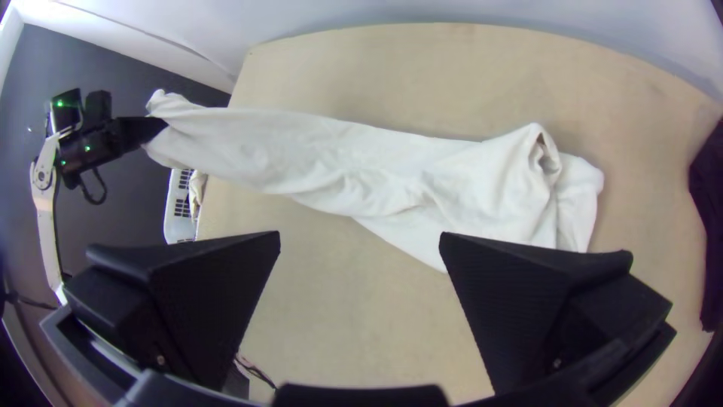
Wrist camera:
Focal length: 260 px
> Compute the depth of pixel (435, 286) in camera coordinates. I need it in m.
Pixel (435, 286) sits 0.284 metres from the camera.
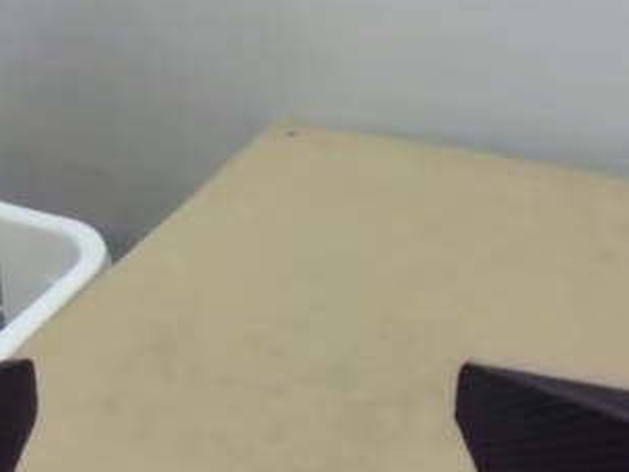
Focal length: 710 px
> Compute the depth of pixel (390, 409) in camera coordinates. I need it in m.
Pixel (390, 409) sits 0.314 metres from the camera.
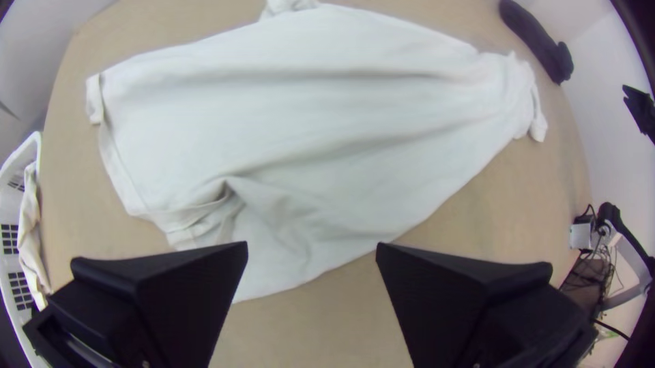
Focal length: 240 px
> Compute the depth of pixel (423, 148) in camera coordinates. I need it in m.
Pixel (423, 148) sits 0.224 metres from the camera.
